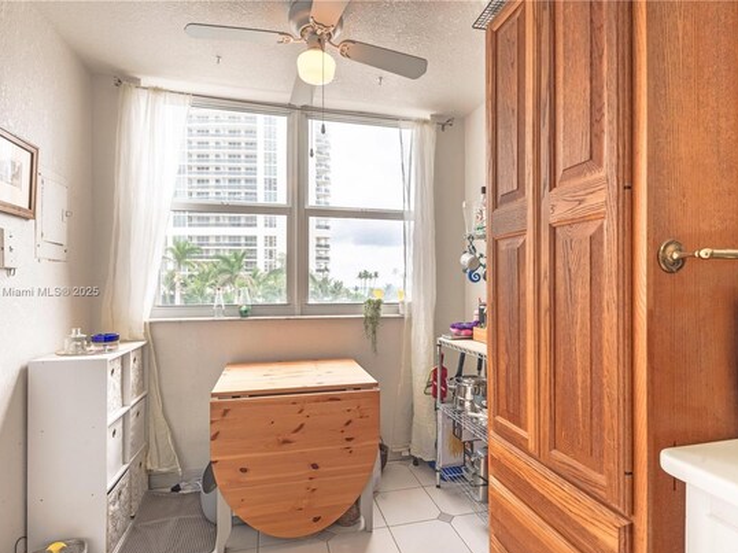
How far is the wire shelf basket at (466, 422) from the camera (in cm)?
216.1
